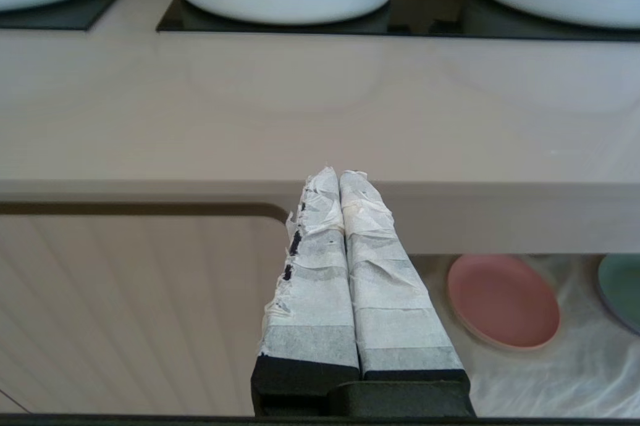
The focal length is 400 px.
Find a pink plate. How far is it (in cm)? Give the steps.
Pixel: (505, 306)
Endpoints: (451, 302), (556, 302)
Size in the image = 556 - 451 = 105 px
Actual size ≈ 19.3 cm
Distance = focal length × actual size / size in the image = 400 × 19.3 / 105 = 73.5 cm
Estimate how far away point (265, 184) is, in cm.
30.2
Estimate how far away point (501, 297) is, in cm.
72.4
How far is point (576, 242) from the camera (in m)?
0.369
